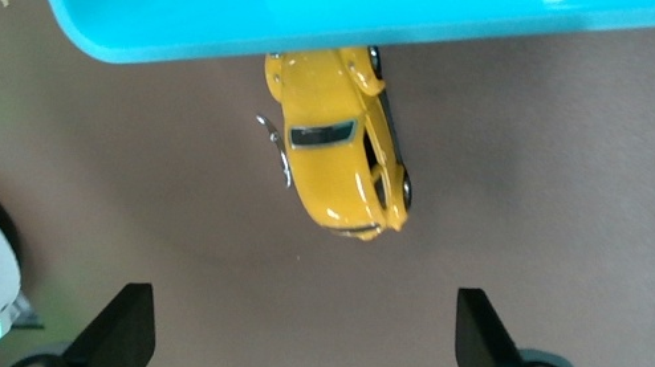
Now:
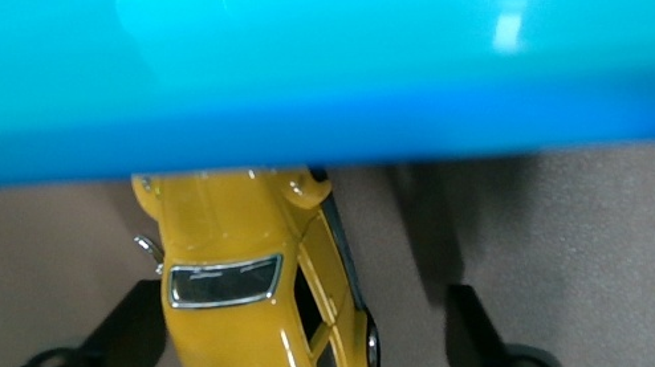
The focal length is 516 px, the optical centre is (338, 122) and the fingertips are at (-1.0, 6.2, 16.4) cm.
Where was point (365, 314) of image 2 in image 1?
[402, 167]
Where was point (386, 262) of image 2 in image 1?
[417, 135]
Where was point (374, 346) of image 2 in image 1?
[407, 189]
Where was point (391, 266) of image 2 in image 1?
[421, 137]
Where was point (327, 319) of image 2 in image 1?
[380, 161]
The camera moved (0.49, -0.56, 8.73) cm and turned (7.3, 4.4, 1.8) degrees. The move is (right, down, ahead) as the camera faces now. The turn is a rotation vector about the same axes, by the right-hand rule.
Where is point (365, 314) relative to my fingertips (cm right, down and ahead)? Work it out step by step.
Same point in image 1: (402, 167)
Lens distortion: small
Corrected for the turn = (402, 167) rotated by (-7.3, -4.4, -1.8) degrees = (365, 232)
Parallax in y = 232 − 314 = -82 px
Pixels from centre = 232 − 122 = 110 px
Depth = (focal length × move down − pixels from centre × move ahead) ÷ parallax = (516 × (-0.56) − 110 × 8.73) ÷ (-82) = (-288.96 − 960.3) ÷ (-82) = -1249.26 ÷ (-82) = 15.2 cm
Right of the camera = (x − centre x) × depth ÷ focal length = (365 − 338) × 15.2 ÷ 516 = 0.8 cm
Down from the camera = (y − centre y) × depth ÷ focal length = (314 − 122) × 15.2 ÷ 516 = 5.7 cm
Offset = (right, down, depth) − fingertips = (0.8, 5.7, 15.2) − (-1.0, 6.2, 16.4) = (1.8, -0.5, -1.2) cm
Is that point where the fingertips would close? yes
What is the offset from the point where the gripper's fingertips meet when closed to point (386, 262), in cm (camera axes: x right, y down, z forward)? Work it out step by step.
Same point in image 1: (417, 135)
Lens distortion: small
Corrected for the turn = (417, 135) rotated by (-7.3, -4.4, -1.8) degrees = (379, 199)
Parallax in y = 199 − 262 = -63 px
Pixels from centre = 199 − 122 = 77 px
Depth = (focal length × move down − pixels from centre × move ahead) ÷ parallax = (516 × (-0.56) − 77 × 8.73) ÷ (-63) = (-288.96 − 672.21) ÷ (-63) = -961.17 ÷ (-63) = 15.3 cm
Right of the camera = (x − centre x) × depth ÷ focal length = (386 − 338) × 15.3 ÷ 516 = 1.4 cm
Down from the camera = (y − centre y) × depth ÷ focal length = (262 − 122) × 15.3 ÷ 516 = 4.2 cm
Offset = (right, down, depth) − fingertips = (1.4, 4.2, 15.3) − (-1.0, 6.2, 16.4) = (2.4, -2.0, -1.1) cm
Is that point where the fingertips would close? no
